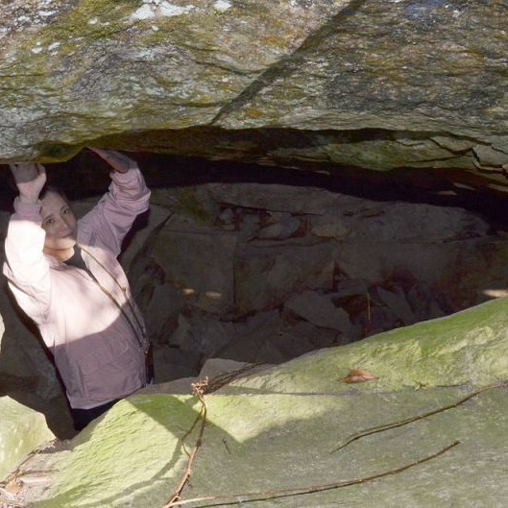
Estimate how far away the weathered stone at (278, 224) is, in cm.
540.6
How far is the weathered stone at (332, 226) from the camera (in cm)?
529.3
